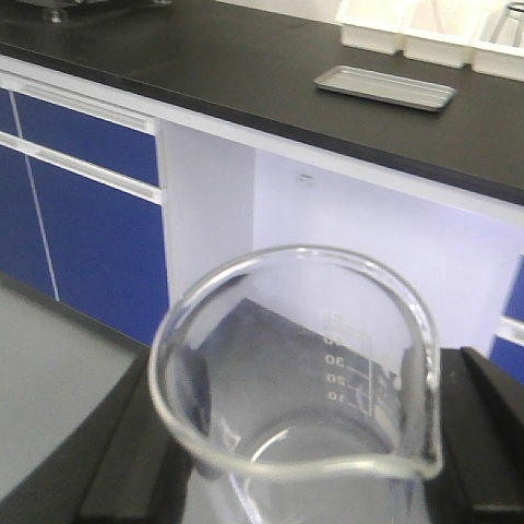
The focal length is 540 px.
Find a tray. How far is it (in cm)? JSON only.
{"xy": [342, 79], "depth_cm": 106.4}
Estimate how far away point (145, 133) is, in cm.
102.7
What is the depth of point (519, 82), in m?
1.152
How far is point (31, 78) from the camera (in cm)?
110.3
